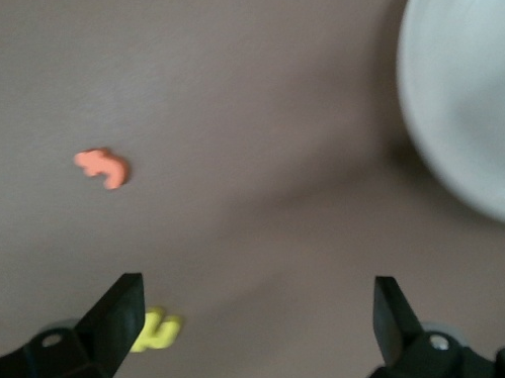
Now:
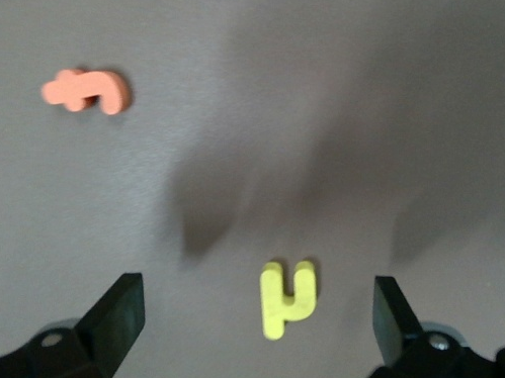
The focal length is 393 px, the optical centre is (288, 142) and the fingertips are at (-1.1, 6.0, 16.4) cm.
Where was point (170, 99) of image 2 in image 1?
[157, 176]
